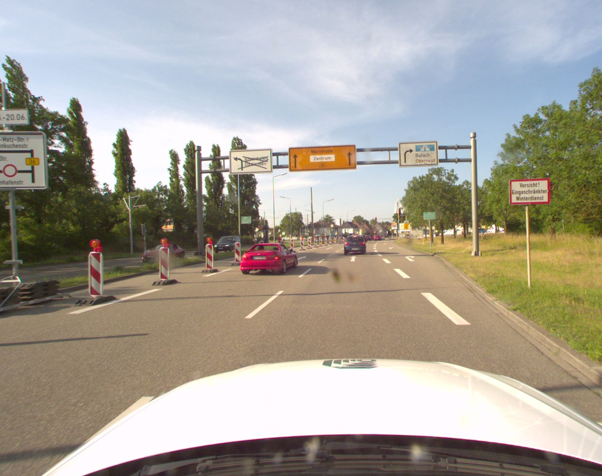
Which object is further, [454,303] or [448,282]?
[448,282]

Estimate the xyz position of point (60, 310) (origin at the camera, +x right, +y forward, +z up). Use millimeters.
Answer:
(-5248, 8130, -1589)

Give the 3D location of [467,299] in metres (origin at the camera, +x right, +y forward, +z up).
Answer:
(3.94, 7.28, -1.42)

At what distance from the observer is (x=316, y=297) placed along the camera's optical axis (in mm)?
8126

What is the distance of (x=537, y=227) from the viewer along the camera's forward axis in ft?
170

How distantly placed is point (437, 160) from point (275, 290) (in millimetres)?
14518

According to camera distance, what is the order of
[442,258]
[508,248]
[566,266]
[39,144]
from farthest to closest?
[508,248]
[442,258]
[566,266]
[39,144]

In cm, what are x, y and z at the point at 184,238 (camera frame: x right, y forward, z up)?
(-1859, 5709, -2)

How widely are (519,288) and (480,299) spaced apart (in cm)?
86

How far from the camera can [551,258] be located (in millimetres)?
13316

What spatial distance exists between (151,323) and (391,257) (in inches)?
672

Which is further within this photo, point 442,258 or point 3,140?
point 442,258

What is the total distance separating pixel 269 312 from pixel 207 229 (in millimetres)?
64223

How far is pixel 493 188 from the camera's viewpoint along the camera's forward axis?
2578 cm

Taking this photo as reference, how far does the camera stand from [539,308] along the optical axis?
17.8ft

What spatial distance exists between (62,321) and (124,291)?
3538 mm

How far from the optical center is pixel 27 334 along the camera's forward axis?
5.96m

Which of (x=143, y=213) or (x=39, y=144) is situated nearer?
(x=39, y=144)

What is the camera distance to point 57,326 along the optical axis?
642 centimetres

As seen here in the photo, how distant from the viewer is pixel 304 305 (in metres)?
7.25

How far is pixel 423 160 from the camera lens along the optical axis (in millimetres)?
19143

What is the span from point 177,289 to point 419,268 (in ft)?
30.9

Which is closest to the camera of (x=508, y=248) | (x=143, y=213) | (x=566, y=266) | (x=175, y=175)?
(x=566, y=266)
